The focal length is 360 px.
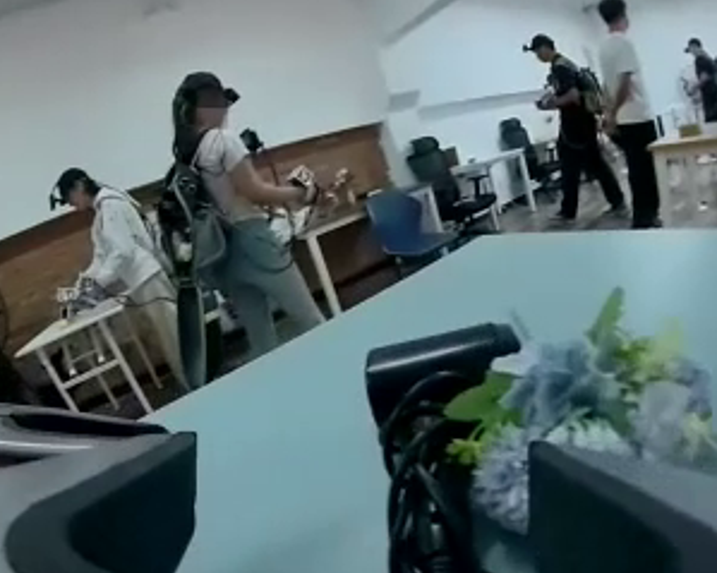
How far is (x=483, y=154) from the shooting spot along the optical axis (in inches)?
163.60

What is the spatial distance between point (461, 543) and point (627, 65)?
9.406ft

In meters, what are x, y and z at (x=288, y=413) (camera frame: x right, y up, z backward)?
(-0.073, -0.135, -0.372)

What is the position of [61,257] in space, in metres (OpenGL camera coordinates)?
(-2.164, 0.190, -2.194)

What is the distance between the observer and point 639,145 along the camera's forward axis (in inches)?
81.45

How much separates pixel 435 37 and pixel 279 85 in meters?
2.016

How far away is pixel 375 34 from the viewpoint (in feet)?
10.187

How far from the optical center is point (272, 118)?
9.127 ft

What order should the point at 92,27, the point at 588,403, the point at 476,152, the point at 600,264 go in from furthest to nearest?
the point at 476,152, the point at 92,27, the point at 600,264, the point at 588,403

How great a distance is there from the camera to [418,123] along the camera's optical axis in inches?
139.57

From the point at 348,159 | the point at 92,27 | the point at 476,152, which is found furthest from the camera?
the point at 476,152

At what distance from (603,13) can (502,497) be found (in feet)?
9.963

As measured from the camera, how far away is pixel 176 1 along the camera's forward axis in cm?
224.6

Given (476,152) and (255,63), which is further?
(476,152)

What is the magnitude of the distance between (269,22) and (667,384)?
138.48 inches

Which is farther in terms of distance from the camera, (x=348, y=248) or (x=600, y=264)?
(x=348, y=248)

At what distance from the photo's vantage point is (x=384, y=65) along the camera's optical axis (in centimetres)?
325.0

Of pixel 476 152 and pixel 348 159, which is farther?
pixel 476 152

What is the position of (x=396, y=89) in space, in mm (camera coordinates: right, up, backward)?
(392, 1969, -3348)

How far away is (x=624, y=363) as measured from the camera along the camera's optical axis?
0.552ft

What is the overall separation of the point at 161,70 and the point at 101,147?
747 mm

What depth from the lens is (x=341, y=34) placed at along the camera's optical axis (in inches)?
116.85

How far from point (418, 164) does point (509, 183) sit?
1.632m
